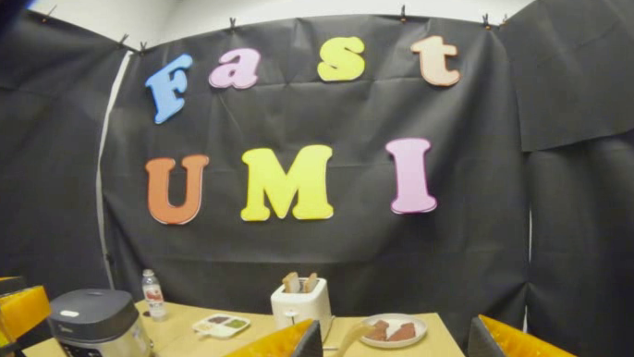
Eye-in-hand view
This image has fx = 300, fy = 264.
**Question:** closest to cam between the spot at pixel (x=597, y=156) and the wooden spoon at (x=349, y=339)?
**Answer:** The wooden spoon at (x=349, y=339).

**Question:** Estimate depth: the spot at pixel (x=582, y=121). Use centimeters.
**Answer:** Around 66.2 cm.

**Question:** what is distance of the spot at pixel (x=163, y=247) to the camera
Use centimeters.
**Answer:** Around 113.2 cm.

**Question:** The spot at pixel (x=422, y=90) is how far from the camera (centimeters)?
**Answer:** Around 112.3 cm.

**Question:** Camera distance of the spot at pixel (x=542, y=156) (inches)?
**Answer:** Around 33.6 in.

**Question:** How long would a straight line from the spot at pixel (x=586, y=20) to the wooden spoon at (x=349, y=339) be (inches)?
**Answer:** Around 52.4 in.

